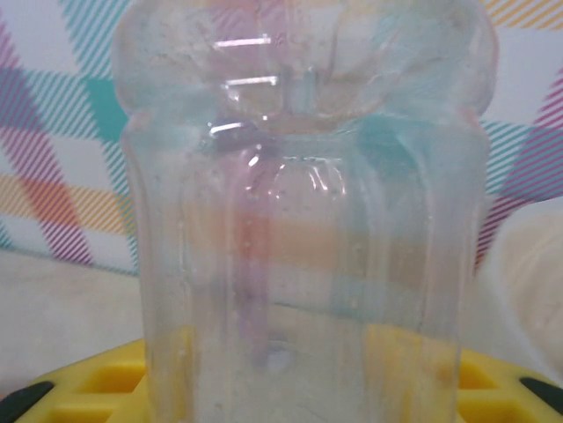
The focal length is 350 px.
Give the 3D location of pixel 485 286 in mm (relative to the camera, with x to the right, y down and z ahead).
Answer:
(144, 51, 237)

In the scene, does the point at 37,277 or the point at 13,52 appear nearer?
the point at 13,52

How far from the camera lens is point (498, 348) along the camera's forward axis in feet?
0.698

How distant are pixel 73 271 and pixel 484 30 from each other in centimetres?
69.3

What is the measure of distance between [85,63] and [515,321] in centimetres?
50.2

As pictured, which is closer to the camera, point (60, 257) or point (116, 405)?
point (116, 405)

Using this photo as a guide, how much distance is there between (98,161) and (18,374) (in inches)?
12.23

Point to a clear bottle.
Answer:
(299, 229)

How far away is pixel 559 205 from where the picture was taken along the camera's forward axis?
29.6 cm

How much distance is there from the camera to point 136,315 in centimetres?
55.2

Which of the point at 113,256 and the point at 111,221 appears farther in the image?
the point at 113,256

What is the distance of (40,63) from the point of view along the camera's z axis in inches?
17.09

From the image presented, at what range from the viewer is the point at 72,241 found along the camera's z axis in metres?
0.625

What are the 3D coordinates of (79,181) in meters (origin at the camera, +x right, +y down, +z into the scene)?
(-0.310, -0.048, 0.537)

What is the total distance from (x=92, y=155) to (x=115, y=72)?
0.470 ft

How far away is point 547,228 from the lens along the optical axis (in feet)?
0.985

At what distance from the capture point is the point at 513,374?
6.3 cm

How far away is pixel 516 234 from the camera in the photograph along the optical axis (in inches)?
10.99
